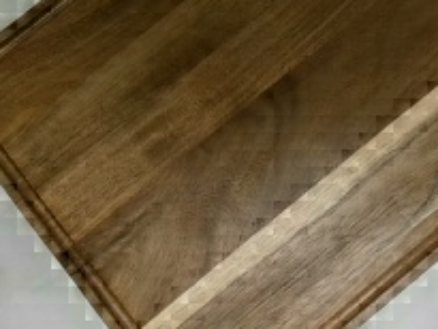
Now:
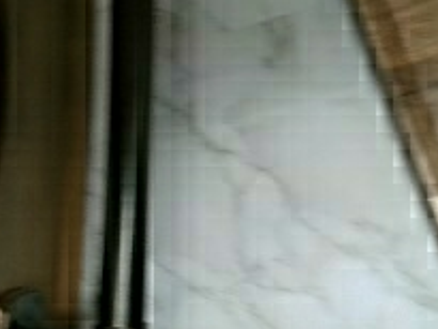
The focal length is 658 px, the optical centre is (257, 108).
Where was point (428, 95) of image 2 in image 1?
[98, 261]
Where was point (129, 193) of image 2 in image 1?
out of view
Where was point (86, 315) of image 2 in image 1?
out of view
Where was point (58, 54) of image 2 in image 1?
out of view
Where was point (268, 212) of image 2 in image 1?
out of view
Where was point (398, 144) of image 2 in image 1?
[93, 303]
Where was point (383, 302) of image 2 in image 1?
out of view
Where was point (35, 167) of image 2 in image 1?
out of view
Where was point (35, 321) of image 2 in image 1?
out of view
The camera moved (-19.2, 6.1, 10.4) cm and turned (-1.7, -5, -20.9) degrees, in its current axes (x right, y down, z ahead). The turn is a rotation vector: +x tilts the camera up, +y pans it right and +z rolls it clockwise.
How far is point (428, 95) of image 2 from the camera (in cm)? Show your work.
Match in image 1: (98, 261)
Lens distortion: small
Without the rotation = (98, 261) rotated by (1.7, 5, 20.9) degrees = (118, 183)
Parallax in x = 118 - 428 = -310 px
Pixels from centre = 118 - 257 = -139 px
Depth = (focal length · move right - pixels from centre · move ahead) / parallax = (658 · (-19.2) - (-139) · 10.4) / (-310) = (-12633.6 - (-1445.6)) / (-310) = -11188 / (-310) = 36.1 cm
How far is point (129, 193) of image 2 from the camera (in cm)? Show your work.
Match in image 1: out of view, so can't triangulate
Depth ≈ 29.4 cm
